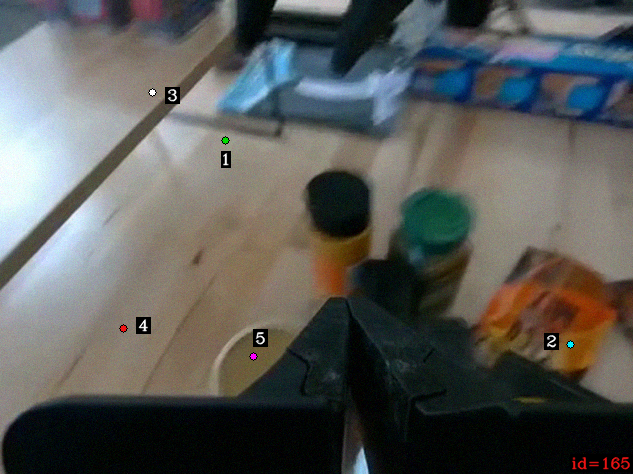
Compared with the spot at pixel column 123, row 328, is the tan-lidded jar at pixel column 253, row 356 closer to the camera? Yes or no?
yes
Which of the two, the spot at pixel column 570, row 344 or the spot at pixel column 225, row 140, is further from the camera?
The spot at pixel column 225, row 140, by depth.
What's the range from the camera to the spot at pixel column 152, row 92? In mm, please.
302mm or so.
